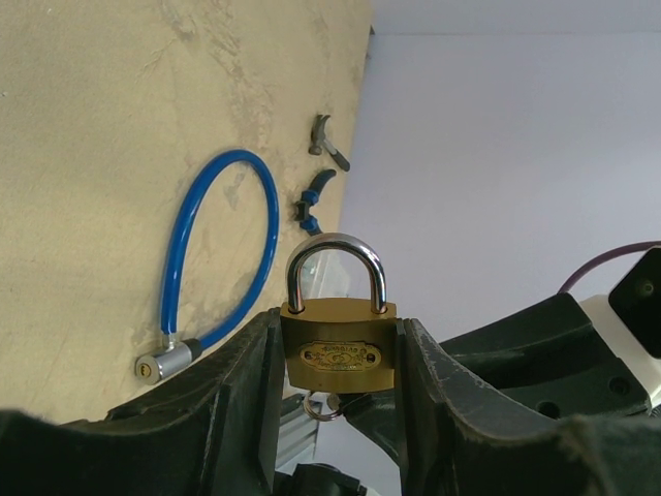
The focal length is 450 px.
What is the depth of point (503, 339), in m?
0.20
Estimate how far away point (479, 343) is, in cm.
19.4
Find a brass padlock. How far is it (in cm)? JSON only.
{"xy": [338, 330], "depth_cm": 13.2}
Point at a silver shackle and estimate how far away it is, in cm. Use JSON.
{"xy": [341, 242], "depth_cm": 12.8}
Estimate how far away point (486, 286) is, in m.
0.76
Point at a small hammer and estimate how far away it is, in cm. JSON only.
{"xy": [320, 140], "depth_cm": 64.4}
